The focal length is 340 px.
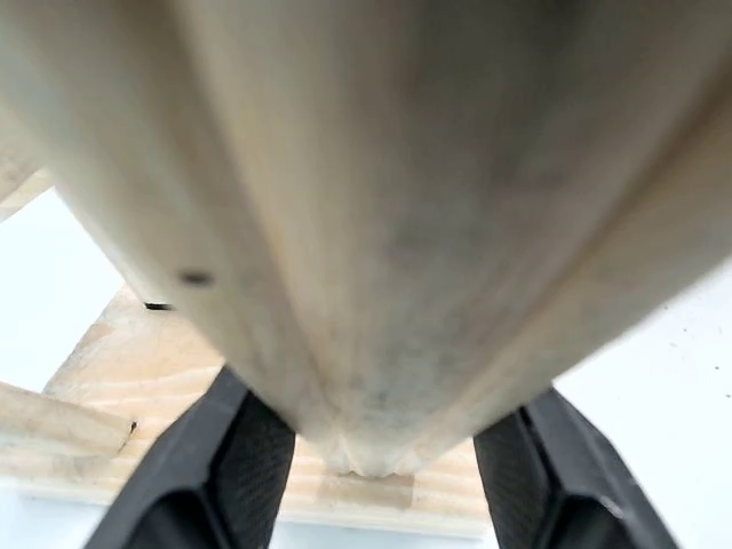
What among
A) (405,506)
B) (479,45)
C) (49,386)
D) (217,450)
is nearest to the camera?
(479,45)

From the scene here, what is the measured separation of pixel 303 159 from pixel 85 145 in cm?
2.3

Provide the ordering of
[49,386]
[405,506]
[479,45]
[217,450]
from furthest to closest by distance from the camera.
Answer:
[49,386], [405,506], [217,450], [479,45]

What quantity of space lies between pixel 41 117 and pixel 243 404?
0.05 m

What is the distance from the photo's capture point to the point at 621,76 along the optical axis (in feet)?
0.12

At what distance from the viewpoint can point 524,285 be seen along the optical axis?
0.05m

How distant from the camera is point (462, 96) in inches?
1.39

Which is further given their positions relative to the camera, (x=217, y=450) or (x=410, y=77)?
(x=217, y=450)

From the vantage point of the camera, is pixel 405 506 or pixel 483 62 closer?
pixel 483 62

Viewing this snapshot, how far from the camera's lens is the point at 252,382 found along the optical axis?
2.51 inches

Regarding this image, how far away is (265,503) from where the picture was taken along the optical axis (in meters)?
0.07

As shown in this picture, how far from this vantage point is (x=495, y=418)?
6.7cm

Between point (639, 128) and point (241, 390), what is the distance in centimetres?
7.0

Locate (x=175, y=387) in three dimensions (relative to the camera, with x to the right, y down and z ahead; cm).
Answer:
(-9.3, 4.0, 16.1)

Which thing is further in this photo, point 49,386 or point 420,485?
point 49,386

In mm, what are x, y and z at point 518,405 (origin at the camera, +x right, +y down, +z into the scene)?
(27, 20, 65)

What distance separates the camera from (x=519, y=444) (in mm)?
62

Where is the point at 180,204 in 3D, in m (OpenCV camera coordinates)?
(-0.022, -0.011, 0.039)

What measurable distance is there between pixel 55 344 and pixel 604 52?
278 millimetres

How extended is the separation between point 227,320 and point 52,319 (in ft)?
0.82

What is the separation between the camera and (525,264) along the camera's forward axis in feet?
0.15

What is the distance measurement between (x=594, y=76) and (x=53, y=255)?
353 millimetres

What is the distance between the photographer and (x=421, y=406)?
64mm
